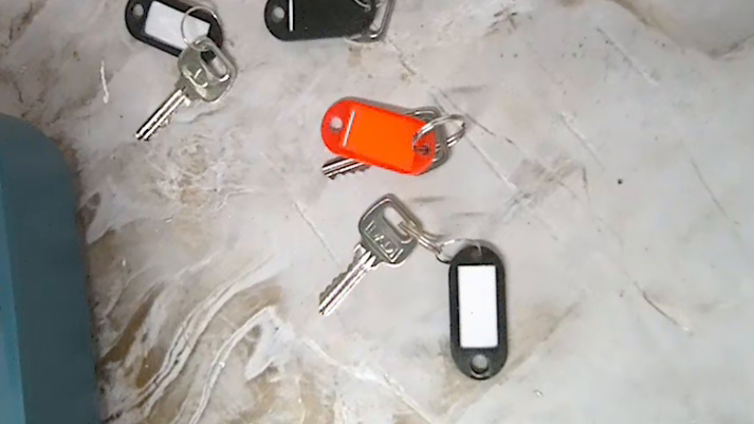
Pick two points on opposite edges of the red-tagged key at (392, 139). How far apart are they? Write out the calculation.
Real size ≈ 5.2 cm
Edge pixels: (321, 124), (442, 150)
Apparent size = √((442 - 321)² + (150 - 124)²) = 124 px
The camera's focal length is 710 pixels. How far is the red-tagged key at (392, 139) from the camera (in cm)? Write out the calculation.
Depth = focal length · real size / apparent size = 710 · 5.2 / 124 = 29.8 cm
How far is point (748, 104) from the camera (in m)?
0.260
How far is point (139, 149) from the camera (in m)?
0.318
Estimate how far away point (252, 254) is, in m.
0.303
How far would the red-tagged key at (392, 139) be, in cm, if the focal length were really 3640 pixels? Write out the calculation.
Depth = focal length · real size / apparent size = 3640 · 5.2 / 124 = 152.6 cm
